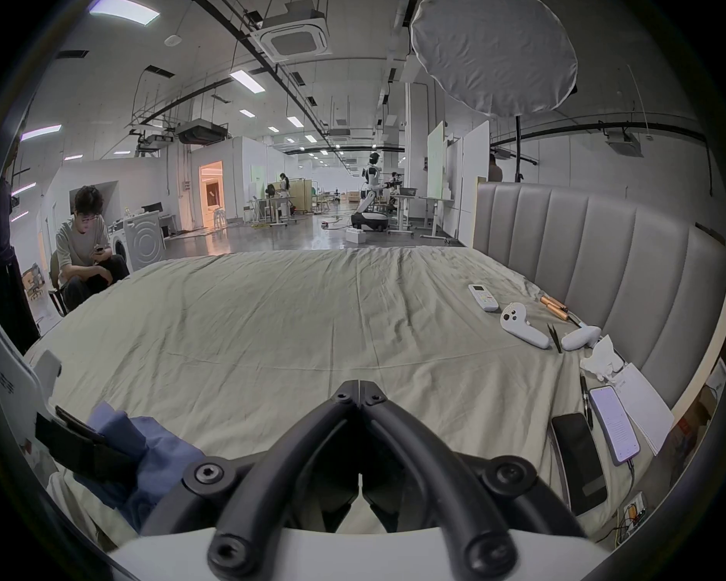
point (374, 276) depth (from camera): 68cm
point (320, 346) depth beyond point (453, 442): 17cm
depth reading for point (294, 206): 625cm
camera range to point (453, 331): 42cm
